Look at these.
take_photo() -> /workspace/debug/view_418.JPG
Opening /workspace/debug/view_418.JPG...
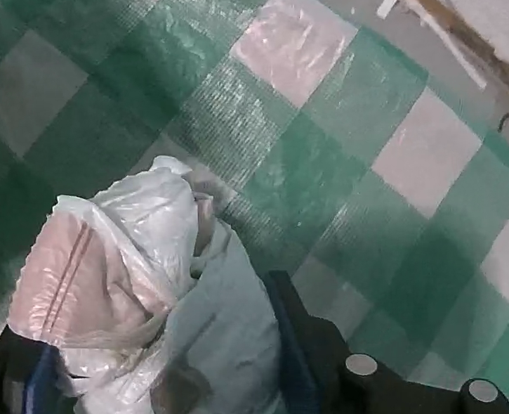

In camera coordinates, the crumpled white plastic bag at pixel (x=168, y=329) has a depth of 84 millimeters.
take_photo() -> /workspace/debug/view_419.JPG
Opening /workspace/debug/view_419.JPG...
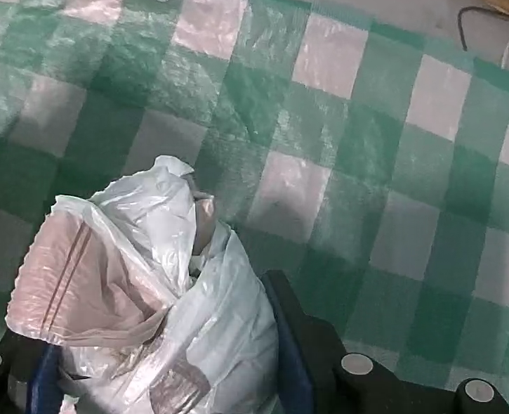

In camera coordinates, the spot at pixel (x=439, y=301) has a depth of 192 millimeters.
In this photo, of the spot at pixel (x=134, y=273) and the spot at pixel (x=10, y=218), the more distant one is the spot at pixel (x=10, y=218).
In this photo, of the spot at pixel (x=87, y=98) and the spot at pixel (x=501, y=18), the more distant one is the spot at pixel (x=501, y=18).
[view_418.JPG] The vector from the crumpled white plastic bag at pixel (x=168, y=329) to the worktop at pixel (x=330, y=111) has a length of 88 millimeters.
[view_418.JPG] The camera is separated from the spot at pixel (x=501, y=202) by 146 millimeters.
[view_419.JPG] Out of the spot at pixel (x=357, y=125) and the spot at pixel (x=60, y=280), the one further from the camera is the spot at pixel (x=357, y=125).
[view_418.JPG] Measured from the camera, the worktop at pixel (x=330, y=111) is 138 millimeters away.
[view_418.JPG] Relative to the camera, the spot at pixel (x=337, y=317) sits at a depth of 137 millimeters.
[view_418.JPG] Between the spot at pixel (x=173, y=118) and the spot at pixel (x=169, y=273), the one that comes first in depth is the spot at pixel (x=169, y=273).
